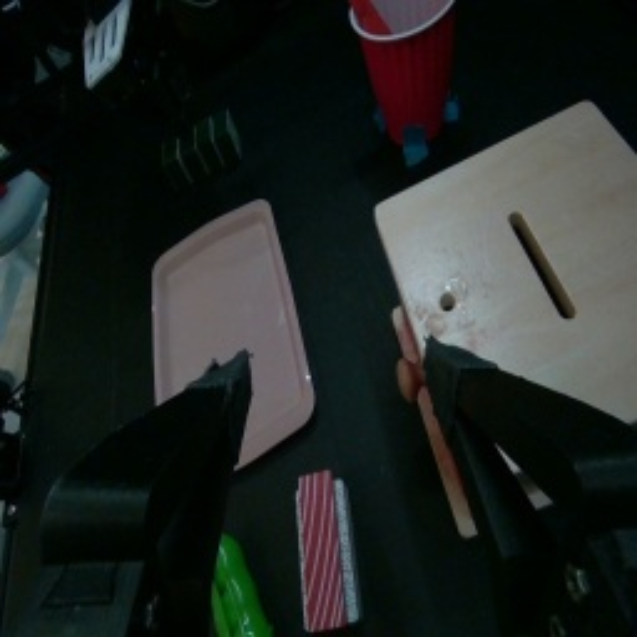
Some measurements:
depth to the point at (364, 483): 315 mm
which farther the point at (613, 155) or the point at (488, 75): the point at (488, 75)
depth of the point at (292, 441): 347 mm
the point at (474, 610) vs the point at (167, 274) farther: the point at (167, 274)
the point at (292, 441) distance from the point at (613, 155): 279 mm
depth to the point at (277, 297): 412 mm
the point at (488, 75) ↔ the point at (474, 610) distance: 411 mm
